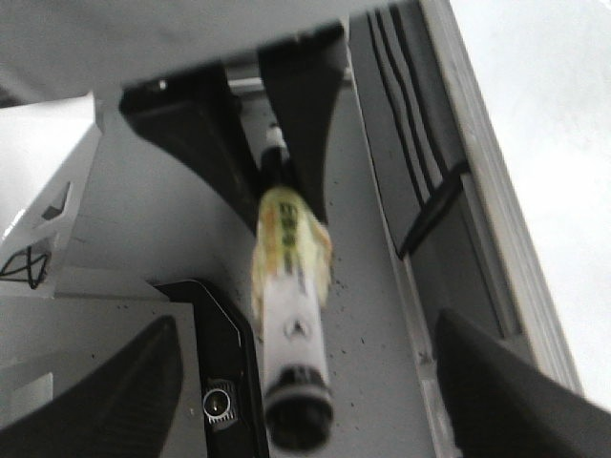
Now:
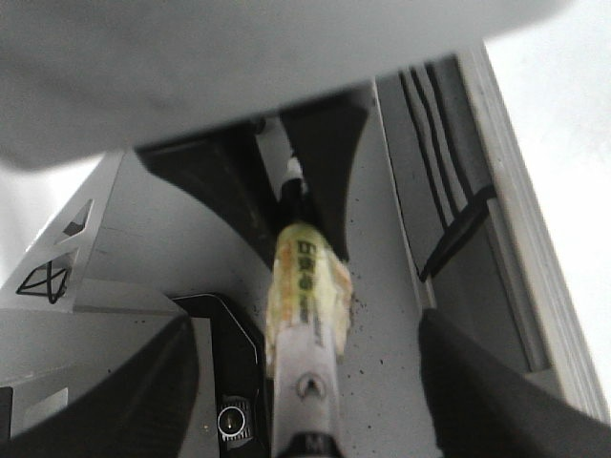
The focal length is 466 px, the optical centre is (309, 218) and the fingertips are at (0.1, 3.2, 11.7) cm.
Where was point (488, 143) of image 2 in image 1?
[460, 117]
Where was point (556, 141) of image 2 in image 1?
[525, 112]
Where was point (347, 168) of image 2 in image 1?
[327, 131]
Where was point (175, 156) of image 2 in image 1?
[162, 117]
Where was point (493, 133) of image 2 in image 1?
[465, 106]
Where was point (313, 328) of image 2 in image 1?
[297, 279]
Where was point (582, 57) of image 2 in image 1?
[549, 31]
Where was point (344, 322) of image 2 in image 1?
[325, 278]
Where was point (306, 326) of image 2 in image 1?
[291, 278]
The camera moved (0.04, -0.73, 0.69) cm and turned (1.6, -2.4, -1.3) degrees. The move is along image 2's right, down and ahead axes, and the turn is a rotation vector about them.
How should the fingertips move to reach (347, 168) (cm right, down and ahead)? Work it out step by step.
Match in image 1: (327, 131)
Lens distortion: small
With the camera's turn undone = (327, 131) rotated by (-1.6, 2.4, 1.3) degrees = (348, 145)
Shift in y = 145 − 168 = -23 px
Pixels from centre = 145 − 218 = -73 px
Depth = (focal length × move down − pixels from centre × move ahead) ÷ shift = (466 × (-0.73) − (-73) × 0.69) ÷ (-23) = (-340.18 − (-50.37)) ÷ (-23) = -289.81 ÷ (-23) = 12.6 cm
Right of the camera = (x − centre x) × depth ÷ focal length = (347 − 309) × 12.6 ÷ 466 = 1.0 cm
Down from the camera = (y − centre y) × depth ÷ focal length = (168 − 218) × 12.6 ÷ 466 = -1.4 cm
From the fingertips = (right, down, depth) − fingertips = (1.0, -1.4, 12.6) − (0.1, 3.2, 11.7) = (0.9, -4.6, 0.9) cm
Between the fingers? no
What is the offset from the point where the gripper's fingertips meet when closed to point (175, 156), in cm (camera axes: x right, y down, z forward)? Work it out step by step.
Match in image 1: (162, 117)
Lens distortion: small
With the camera's turn undone = (162, 117) rotated by (-1.6, 2.4, 1.3) degrees = (186, 129)
Shift in y = 129 − 156 = -27 px
Pixels from centre = 129 − 218 = -89 px
Depth = (focal length × move down − pixels from centre × move ahead) ÷ shift = (466 × (-0.73) − (-89) × 0.69) ÷ (-27) = (-340.18 − (-61.41)) ÷ (-27) = -278.77 ÷ (-27) = 10.3 cm
Right of the camera = (x − centre x) × depth ÷ focal length = (175 − 309) × 10.3 ÷ 466 = -3.0 cm
Down from the camera = (y − centre y) × depth ÷ focal length = (156 − 218) × 10.3 ÷ 466 = -1.4 cm
From the fingertips = (right, down, depth) − fingertips = (-3.0, -1.4, 10.3) − (0.1, 3.2, 11.7) = (-3.1, -4.6, -1.4) cm
Between the fingers? no
